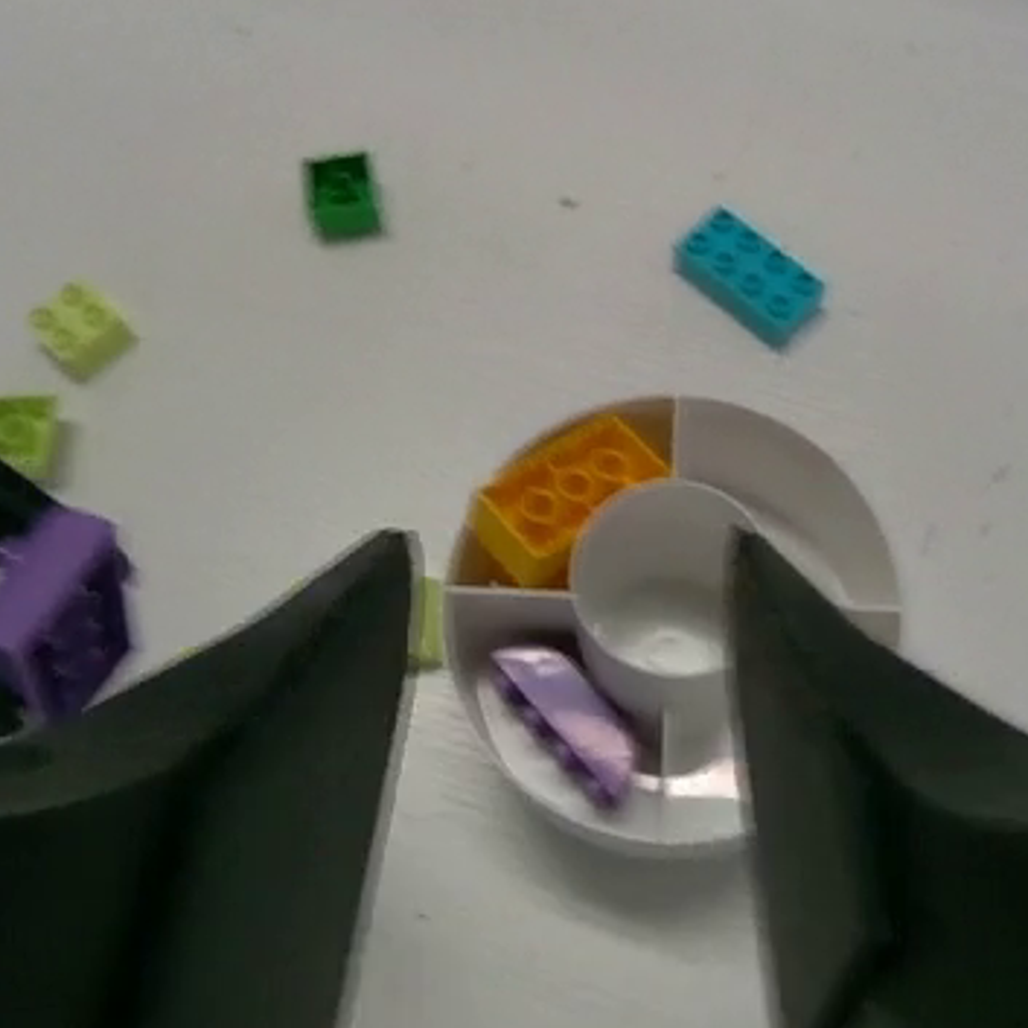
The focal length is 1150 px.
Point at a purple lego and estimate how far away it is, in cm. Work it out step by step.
Location: (45, 630)
Edge pixels: (1, 679), (113, 534)
Span in the image = √((113 - 1)² + (679 - 534)²) = 183 px
Physical span ≈ 3.5 cm
Depth = focal length × physical span / span in the image = 1150 × 3.5 / 183 = 22.0 cm
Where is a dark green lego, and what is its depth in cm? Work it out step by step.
Location: (342, 196)
Edge pixels: (336, 159), (347, 237)
Span in the image = √((347 - 336)² + (237 - 159)²) = 79 px
Physical span ≈ 3.8 cm
Depth = focal length × physical span / span in the image = 1150 × 3.8 / 79 = 55.3 cm
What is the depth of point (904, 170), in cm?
55.3
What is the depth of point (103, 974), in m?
0.06
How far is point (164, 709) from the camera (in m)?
0.09
